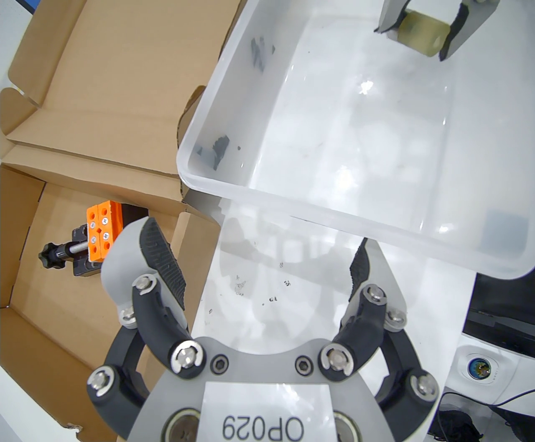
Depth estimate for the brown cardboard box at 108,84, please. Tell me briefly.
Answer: Maybe 9.1 in.
